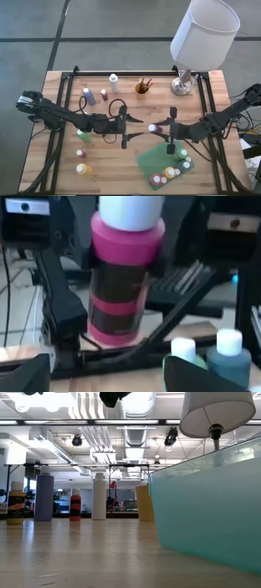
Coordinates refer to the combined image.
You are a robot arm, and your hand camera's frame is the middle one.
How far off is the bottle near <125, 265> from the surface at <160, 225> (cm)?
Approximately 2.3 centimeters.
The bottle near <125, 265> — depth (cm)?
Approximately 12.4 centimeters.
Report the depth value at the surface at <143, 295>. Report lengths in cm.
Approximately 14.4 centimeters.
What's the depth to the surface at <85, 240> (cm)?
Approximately 12.8 centimeters.
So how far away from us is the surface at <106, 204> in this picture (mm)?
Approximately 112 millimeters.
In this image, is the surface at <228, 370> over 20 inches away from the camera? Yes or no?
No.
